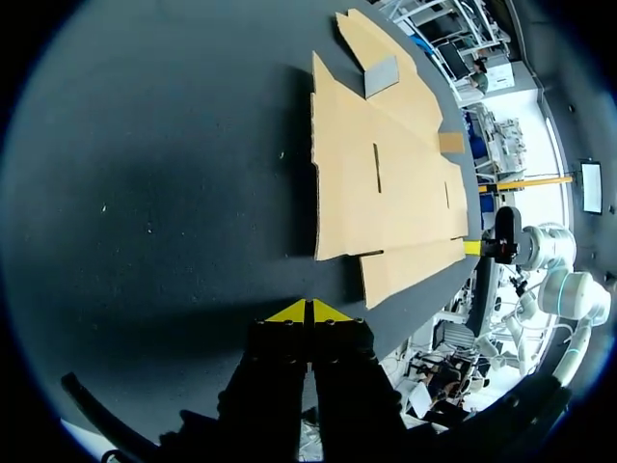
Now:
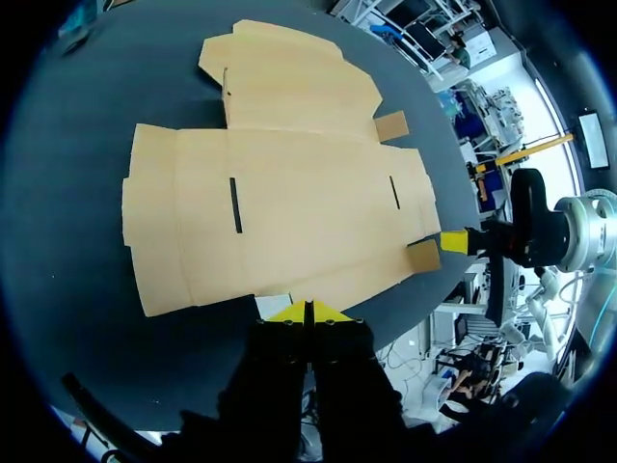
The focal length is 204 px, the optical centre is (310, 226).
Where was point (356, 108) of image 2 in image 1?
[428, 119]
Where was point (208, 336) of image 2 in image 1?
[343, 290]
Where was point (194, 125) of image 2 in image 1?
[342, 84]
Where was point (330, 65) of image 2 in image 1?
[411, 75]
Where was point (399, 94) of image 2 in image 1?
[446, 114]
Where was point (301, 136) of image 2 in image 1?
[406, 130]
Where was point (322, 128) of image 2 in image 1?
[415, 129]
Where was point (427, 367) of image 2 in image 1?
[401, 369]
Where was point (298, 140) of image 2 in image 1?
[405, 132]
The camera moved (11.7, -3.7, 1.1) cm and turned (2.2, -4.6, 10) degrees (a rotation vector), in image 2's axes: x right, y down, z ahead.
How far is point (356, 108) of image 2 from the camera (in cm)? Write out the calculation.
Same point in image 1: (428, 119)
Lens distortion: too large to triangulate
Estimated depth ≈ 23.5 cm
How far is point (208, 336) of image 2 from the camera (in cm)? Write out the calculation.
Same point in image 1: (343, 290)
Lens distortion: too large to triangulate
Estimated depth ≈ 12.1 cm
